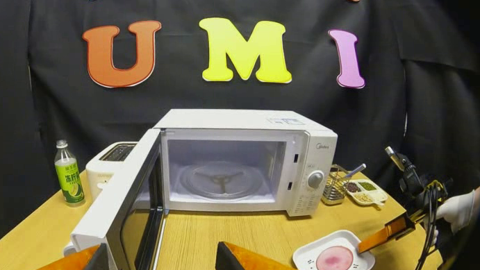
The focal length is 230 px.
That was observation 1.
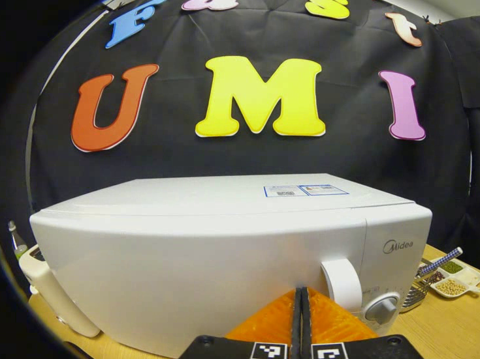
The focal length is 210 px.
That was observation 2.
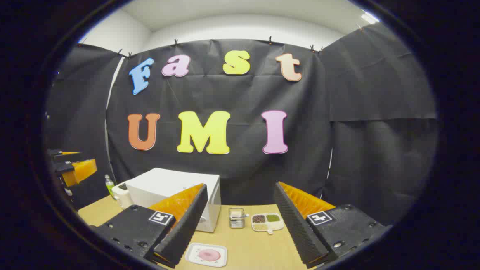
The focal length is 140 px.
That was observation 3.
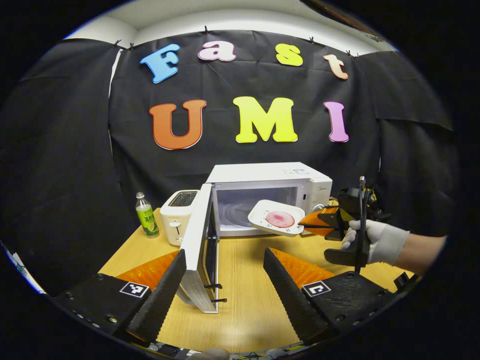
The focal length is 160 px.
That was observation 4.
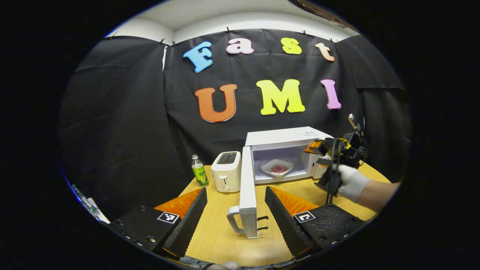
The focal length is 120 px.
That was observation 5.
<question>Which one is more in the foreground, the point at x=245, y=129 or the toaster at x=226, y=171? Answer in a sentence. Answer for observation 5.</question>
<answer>It looks like the toaster at x=226, y=171 is nearer.</answer>
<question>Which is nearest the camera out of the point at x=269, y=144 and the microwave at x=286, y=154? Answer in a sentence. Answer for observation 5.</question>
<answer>That would be the point at x=269, y=144.</answer>
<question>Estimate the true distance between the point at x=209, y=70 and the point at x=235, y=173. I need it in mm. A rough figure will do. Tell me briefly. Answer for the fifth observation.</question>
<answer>Just about 805 mm.</answer>
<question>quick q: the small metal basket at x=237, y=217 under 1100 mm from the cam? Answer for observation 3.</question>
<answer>yep</answer>
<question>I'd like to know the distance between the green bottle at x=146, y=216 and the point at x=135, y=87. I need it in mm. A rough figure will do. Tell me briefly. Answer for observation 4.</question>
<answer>Approximately 789 mm.</answer>
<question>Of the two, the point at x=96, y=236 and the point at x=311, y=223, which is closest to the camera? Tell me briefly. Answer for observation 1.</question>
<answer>The point at x=96, y=236.</answer>
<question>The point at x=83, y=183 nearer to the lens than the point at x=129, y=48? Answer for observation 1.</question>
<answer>yep</answer>
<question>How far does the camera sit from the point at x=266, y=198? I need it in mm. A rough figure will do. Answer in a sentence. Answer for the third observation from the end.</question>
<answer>It's roughly 846 mm from the lens.</answer>
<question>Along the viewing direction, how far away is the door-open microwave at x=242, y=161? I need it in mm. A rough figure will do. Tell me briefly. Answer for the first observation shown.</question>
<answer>Close to 691 mm.</answer>
